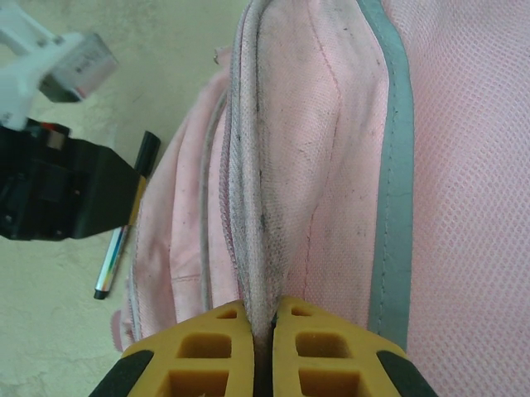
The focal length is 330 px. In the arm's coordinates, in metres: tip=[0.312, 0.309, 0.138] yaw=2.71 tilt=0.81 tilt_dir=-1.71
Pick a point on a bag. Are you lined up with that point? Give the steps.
Bag: pixel (282, 192)
Spot straight below the gripper: (306, 307)
Offset right in the picture ≈ 0.006 m (as if seen from straight overhead; perspective puts the point's pixel left of the landing spot)
Offset up in the picture ≈ 0.035 m
Picture right, in the arm's axes = (cos(yaw), sin(yaw)) = (cos(2.71), sin(2.71)) = (-0.908, 0.418)
Picture up, in the arm's axes = (-sin(yaw), cos(yaw)) = (-0.418, -0.908)
Move = offset right * picture right + offset up * picture up = 0.006 * (-0.908, 0.418) + 0.035 * (-0.418, -0.908) = (-0.020, -0.029) m
Target = tip + move = (0.312, 0.309) + (-0.020, -0.029) = (0.292, 0.280) m
Distance to move = sqrt((-0.020)^2 + (-0.029)^2) = 0.035 m
Lined up (within 0.02 m)? 0.035 >= 0.02, so no
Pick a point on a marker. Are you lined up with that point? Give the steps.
Marker: pixel (150, 146)
Spot straight below the gripper: (306, 307)
Offset right in the picture ≈ -0.137 m
Offset up in the picture ≈ 0.126 m
Picture right, in the arm's axes = (cos(yaw), sin(yaw)) = (cos(2.71), sin(2.71)) = (-0.908, 0.418)
Picture up, in the arm's axes = (-sin(yaw), cos(yaw)) = (-0.418, -0.908)
Move = offset right * picture right + offset up * picture up = -0.137 * (-0.908, 0.418) + 0.126 * (-0.418, -0.908) = (0.072, -0.172) m
Target = tip + move = (0.312, 0.309) + (0.072, -0.172) = (0.384, 0.137) m
Distance to move = sqrt(0.072^2 + (-0.172)^2) = 0.186 m
Lined up (within 0.02 m)? 0.186 >= 0.02, so no
